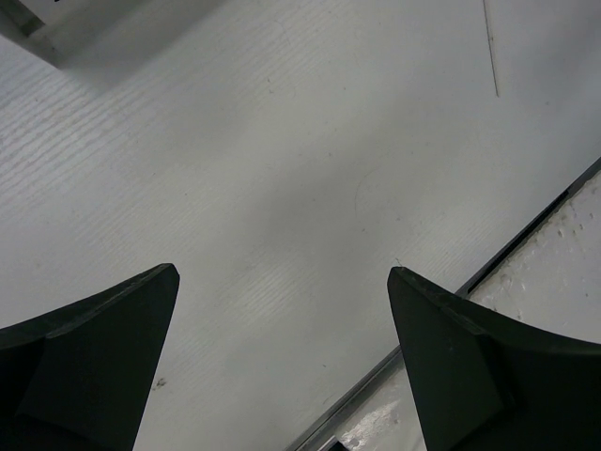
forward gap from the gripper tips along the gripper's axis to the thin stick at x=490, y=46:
251 mm
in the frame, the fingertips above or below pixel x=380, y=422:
above
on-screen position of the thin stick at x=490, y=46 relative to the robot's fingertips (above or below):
above
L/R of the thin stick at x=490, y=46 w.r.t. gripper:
right
